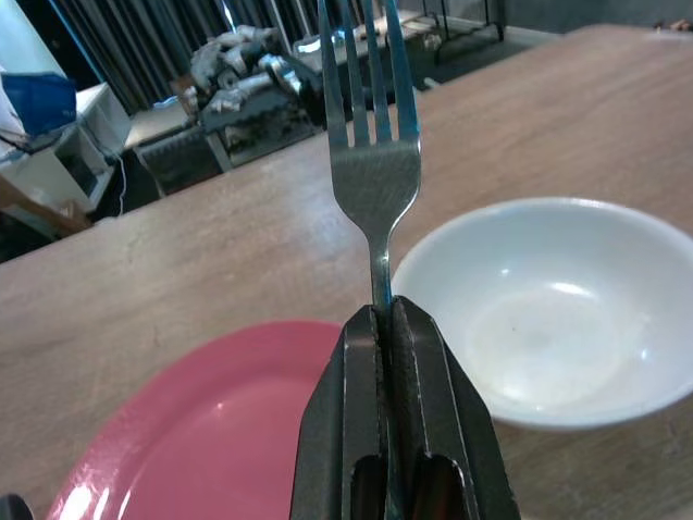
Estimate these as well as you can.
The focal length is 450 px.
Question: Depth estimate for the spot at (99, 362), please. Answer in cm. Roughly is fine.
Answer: Around 36 centimetres.

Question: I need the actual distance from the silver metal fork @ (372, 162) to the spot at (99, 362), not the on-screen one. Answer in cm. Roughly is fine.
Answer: Approximately 33 centimetres.

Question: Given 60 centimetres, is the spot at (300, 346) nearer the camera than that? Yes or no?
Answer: Yes.

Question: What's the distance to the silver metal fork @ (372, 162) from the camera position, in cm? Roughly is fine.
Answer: It's about 12 centimetres away.

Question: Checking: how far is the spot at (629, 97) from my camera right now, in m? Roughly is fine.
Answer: Estimated at 0.44 metres.

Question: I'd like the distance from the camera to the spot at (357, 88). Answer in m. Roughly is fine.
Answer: The spot at (357, 88) sits about 0.12 metres away.

